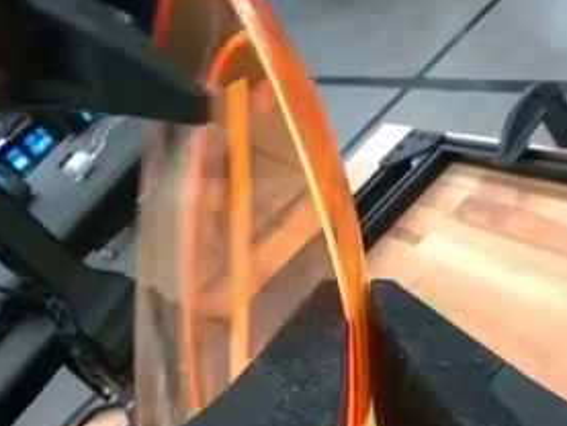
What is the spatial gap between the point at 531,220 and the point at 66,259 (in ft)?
1.307

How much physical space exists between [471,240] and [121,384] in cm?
34.6

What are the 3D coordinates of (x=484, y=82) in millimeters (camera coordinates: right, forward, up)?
(822, 2676, 532)

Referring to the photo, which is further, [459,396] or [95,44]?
[95,44]

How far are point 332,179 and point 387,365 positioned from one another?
33 millimetres

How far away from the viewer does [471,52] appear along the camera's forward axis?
2970 mm

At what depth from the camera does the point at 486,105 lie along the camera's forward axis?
2579mm

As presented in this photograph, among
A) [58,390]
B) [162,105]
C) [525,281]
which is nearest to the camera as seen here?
[162,105]

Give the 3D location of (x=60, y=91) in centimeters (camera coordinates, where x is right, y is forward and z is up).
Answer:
(-7.1, 21.0, 3.9)

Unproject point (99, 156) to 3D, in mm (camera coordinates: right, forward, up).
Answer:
(-314, 1137, 96)

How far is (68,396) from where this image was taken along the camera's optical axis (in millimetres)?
878

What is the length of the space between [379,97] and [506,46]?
69.0 centimetres

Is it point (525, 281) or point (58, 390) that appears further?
point (58, 390)

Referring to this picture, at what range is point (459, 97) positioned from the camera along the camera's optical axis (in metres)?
2.754

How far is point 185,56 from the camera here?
0.184 metres

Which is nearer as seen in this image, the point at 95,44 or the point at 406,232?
the point at 95,44

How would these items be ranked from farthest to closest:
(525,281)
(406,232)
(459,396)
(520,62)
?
(520,62)
(406,232)
(525,281)
(459,396)

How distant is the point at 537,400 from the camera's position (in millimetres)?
66

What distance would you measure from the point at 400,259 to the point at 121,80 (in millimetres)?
478

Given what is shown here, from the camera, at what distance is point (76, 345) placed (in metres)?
0.574

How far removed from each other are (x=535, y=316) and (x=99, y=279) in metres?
0.364

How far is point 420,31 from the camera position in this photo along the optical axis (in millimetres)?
3535

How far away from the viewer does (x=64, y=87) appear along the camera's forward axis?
0.209 m
